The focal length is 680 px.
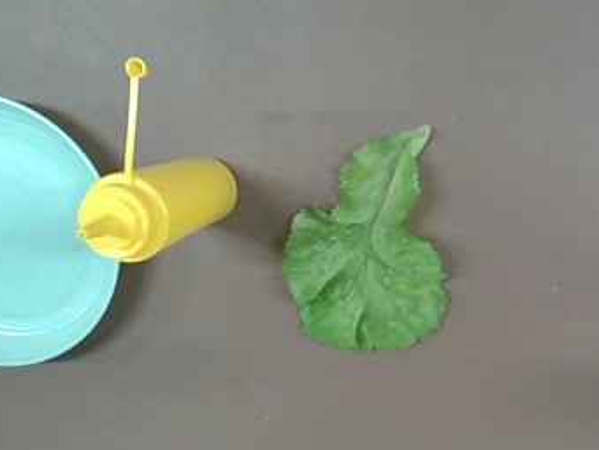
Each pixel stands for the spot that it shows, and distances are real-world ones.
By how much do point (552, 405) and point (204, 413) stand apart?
0.273 m

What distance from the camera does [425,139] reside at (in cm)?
47.3

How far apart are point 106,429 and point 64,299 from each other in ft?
0.371

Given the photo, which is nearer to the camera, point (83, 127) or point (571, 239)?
point (571, 239)

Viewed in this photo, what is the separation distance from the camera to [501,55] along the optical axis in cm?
45.9

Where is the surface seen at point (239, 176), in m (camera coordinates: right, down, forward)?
(-0.041, -0.034, 0.508)

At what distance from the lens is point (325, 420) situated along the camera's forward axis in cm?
52.7

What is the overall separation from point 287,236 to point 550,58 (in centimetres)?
22.2

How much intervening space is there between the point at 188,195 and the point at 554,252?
0.255 m

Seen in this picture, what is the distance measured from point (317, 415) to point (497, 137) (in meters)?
0.252

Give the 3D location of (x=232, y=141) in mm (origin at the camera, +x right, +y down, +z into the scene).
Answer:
(-46, -58, 505)

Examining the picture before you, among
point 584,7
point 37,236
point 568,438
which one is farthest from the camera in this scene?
point 37,236

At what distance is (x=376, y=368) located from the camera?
1.678 feet

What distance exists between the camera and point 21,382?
57.1 cm

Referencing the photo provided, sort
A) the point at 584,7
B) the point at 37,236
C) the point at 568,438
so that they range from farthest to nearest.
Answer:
the point at 37,236
the point at 568,438
the point at 584,7

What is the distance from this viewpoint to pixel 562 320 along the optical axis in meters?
0.477

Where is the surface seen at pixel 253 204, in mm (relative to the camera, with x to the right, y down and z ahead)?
(-32, -14, 510)

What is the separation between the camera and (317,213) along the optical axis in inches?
19.48

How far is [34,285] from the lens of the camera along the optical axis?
0.546 metres

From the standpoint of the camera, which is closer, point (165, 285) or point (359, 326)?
point (359, 326)

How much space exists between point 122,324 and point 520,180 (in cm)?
32.1

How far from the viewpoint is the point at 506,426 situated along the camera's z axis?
49.8cm
